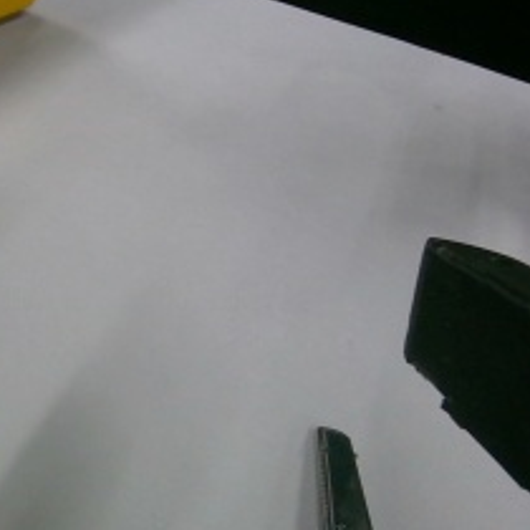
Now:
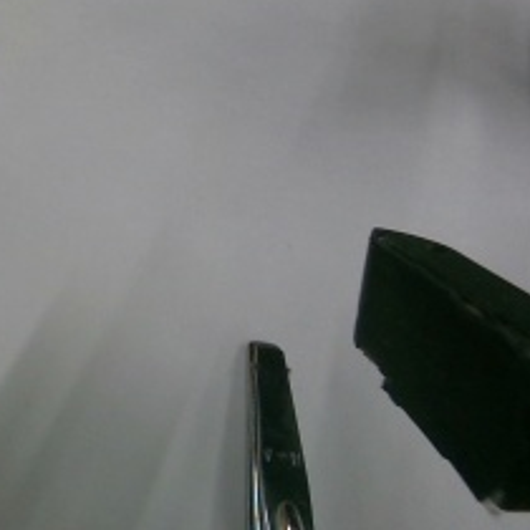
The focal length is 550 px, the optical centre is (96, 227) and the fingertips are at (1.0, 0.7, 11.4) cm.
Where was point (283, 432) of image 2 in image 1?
[355, 512]
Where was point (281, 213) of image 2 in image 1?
[341, 311]
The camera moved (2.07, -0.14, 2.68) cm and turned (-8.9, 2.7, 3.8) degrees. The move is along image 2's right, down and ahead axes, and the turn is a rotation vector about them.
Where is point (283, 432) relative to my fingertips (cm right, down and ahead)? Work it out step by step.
In image 1: (355, 512)
Lens distortion: small
Without the rotation = (355, 512) rotated by (8.9, -2.7, -3.8) degrees = (323, 391)
Parallax in y = 391 - 432 = -41 px
Pixels from centre = 391 - 227 = 164 px
Depth = (focal length * move down - pixels from centre * move ahead) / parallax = (550 * (-0.14) - 164 * 2.68) / (-41) = (-77 - 439.52) / (-41) = -516.52 / (-41) = 12.6 cm
Right of the camera = (x - centre x) * depth / focal length = (283 - 96) * 12.6 / 550 = 4.3 cm
Down from the camera = (y - centre y) * depth / focal length = (432 - 227) * 12.6 / 550 = 4.7 cm
Offset = (right, down, depth) - fingertips = (4.3, 4.7, 12.6) - (1.0, 0.7, 11.4) = (3.3, 4.0, 1.2) cm
Between the fingers? no
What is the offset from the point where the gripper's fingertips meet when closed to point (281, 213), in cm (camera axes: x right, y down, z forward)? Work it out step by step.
In image 1: (341, 311)
Lens distortion: small
Without the rotation = (341, 311) rotated by (8.9, -2.7, -3.8) degrees = (311, 209)
Parallax in x = 311 - 281 = 30 px
Pixels from centre = 311 - 96 = 215 px
Depth = (focal length * move right - pixels from centre * move ahead) / parallax = (550 * 2.07 - 215 * 2.68) / 30 = (1138.5 - 576.2) / 30 = 562.3 / 30 = 18.7 cm
Right of the camera = (x - centre x) * depth / focal length = (281 - 96) * 18.7 / 550 = 6.3 cm
Down from the camera = (y - centre y) * depth / focal length = (213 - 227) * 18.7 / 550 = -0.5 cm
Offset = (right, down, depth) - fingertips = (6.3, -0.5, 18.7) - (1.0, 0.7, 11.4) = (5.3, -1.2, 7.3) cm
Between the fingers? no
